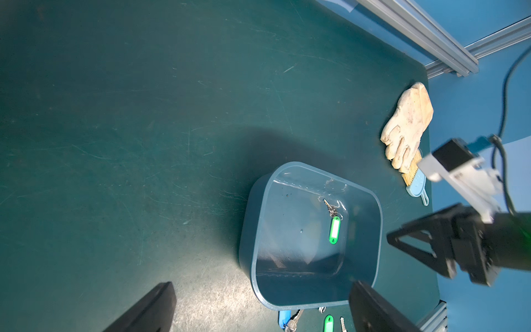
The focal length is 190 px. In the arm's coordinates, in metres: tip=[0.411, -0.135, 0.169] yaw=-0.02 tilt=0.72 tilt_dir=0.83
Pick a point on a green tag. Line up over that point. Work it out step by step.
Green tag: at (336, 222)
Where the gripper would land: (199, 224)
Offset right in the image ≈ 0.246 m
Offset up in the image ≈ -0.019 m
Image right, in the arm's axes = (cos(yaw), sin(yaw)) = (cos(-0.02), sin(-0.02)) = (1.000, -0.020)
Image up, in the arm's axes = (-sin(yaw), cos(yaw)) = (0.020, 1.000)
Move = offset right · image right + offset up · image up = 0.246 · (1.000, -0.020) + (-0.019) · (0.020, 1.000) = (0.246, -0.024) m
Goal = tip + move = (0.411, -0.135) + (0.246, -0.024) = (0.657, -0.159) m
Length of the move = √(0.246² + (-0.024)²) = 0.247 m
Lined up already (within 0.02 m)? 0.247 ≥ 0.02, so no
